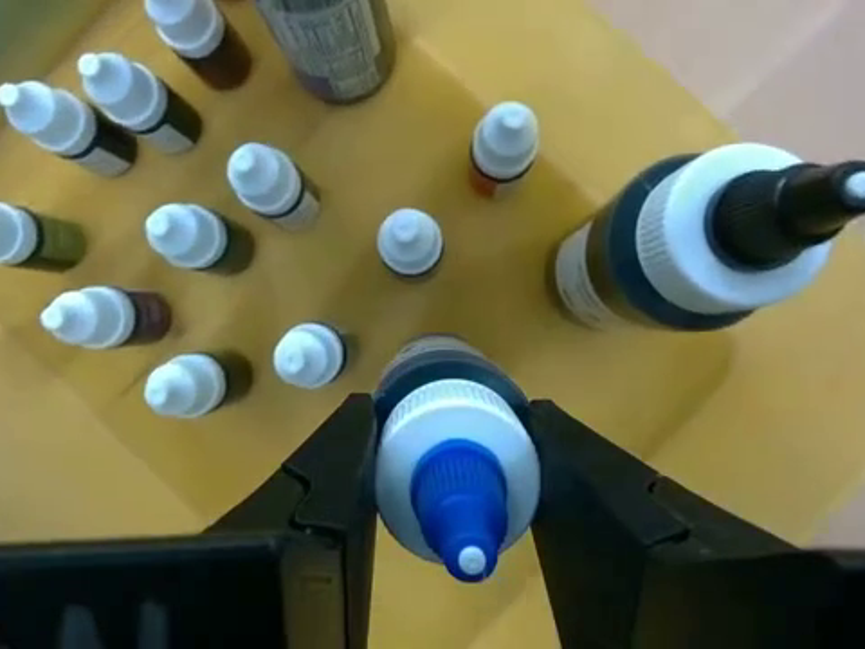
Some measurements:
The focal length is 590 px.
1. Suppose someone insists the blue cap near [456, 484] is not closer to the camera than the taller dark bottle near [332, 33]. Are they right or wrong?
wrong
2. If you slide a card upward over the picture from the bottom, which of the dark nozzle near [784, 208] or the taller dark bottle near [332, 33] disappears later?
the taller dark bottle
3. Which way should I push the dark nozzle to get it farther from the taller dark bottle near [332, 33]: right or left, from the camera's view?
right
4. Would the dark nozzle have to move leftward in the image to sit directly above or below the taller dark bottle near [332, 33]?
yes
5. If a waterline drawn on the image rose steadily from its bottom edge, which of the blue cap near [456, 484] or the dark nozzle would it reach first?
the blue cap
